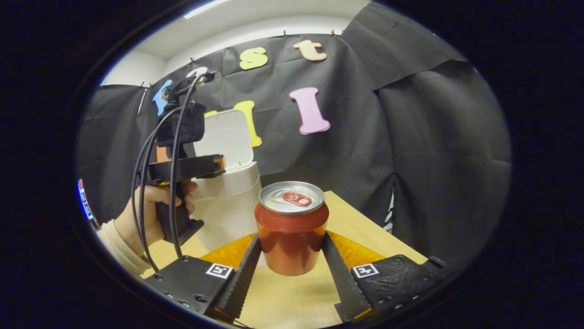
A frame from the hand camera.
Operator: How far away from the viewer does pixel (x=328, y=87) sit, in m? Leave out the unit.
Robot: 0.690
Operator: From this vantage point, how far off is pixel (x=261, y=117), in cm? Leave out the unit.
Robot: 73.7
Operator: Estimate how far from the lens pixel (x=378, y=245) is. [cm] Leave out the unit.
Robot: 29.4
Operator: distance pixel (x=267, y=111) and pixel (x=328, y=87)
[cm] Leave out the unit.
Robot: 38.4
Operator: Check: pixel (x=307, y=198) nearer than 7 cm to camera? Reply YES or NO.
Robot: NO.
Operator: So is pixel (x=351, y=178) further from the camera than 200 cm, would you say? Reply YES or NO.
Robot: NO.
